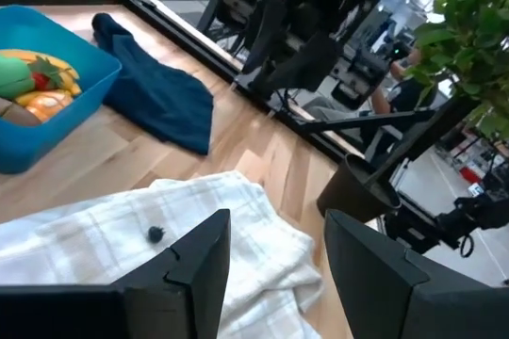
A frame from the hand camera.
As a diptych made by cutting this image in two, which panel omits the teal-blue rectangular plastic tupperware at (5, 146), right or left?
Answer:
right
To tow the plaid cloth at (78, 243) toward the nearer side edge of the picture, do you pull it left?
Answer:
yes
